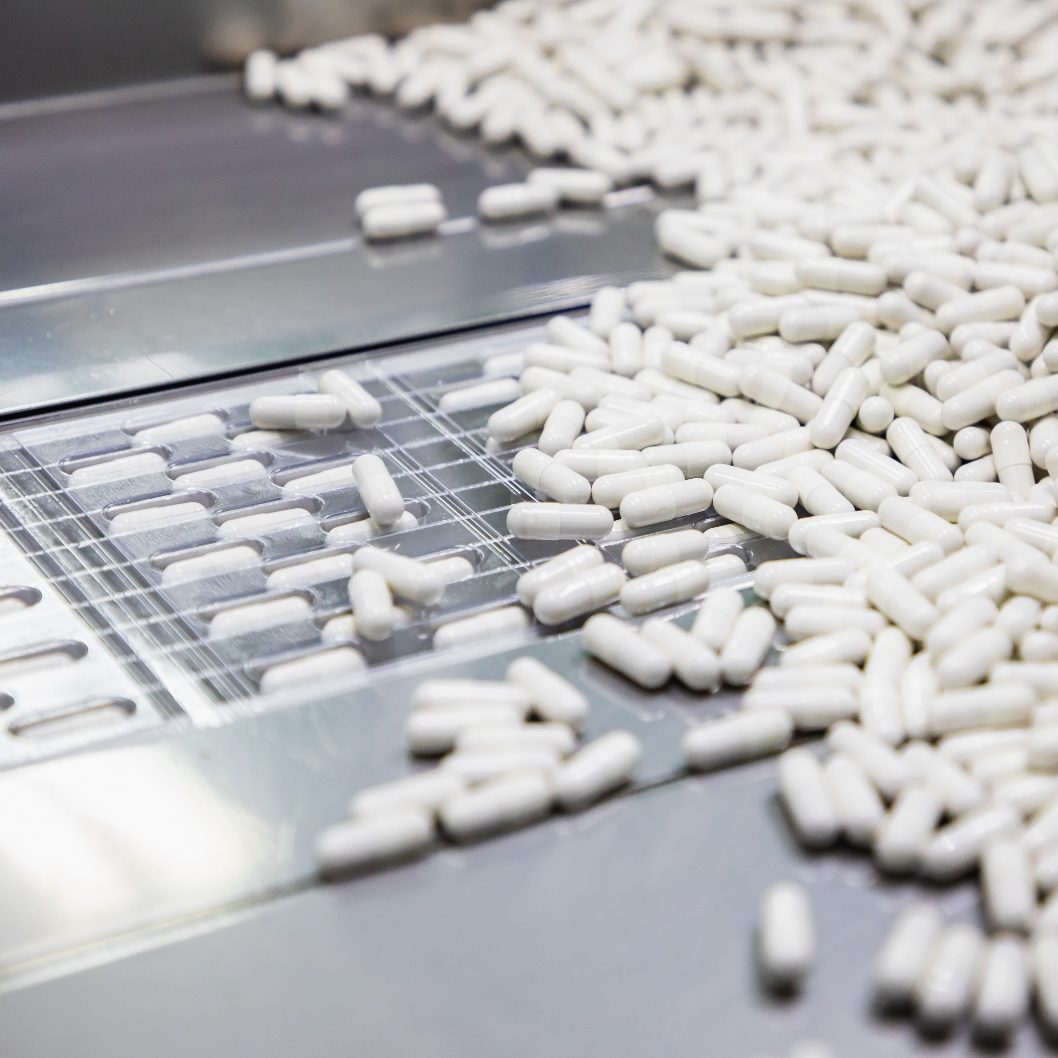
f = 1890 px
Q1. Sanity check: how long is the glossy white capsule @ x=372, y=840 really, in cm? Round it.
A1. Best guess, 2 cm.

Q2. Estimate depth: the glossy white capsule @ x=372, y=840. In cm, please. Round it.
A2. Somewhere near 30 cm.

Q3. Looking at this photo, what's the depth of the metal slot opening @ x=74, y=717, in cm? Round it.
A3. I'd estimate 33 cm.

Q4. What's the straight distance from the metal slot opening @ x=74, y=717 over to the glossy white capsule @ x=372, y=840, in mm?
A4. My estimate is 66 mm.

